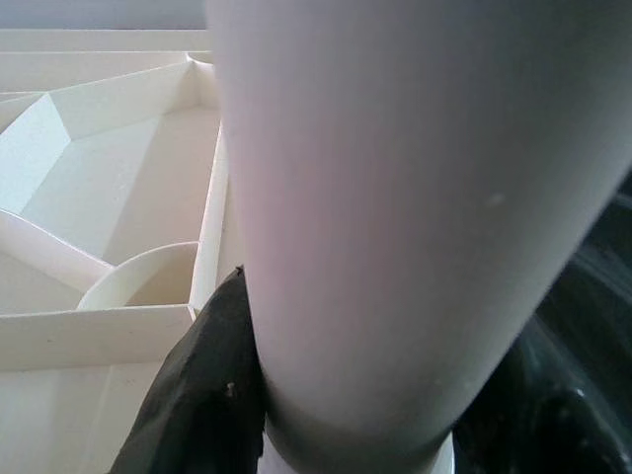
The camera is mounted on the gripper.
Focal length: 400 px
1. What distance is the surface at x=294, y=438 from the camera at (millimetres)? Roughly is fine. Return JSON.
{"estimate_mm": 65}
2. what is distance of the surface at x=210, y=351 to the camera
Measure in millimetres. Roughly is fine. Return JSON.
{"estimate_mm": 61}
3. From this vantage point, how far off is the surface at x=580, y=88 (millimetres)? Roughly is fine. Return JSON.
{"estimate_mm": 42}
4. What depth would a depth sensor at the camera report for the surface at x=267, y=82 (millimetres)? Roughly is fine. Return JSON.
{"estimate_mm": 48}
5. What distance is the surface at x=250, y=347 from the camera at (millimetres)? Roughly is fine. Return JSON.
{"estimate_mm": 63}
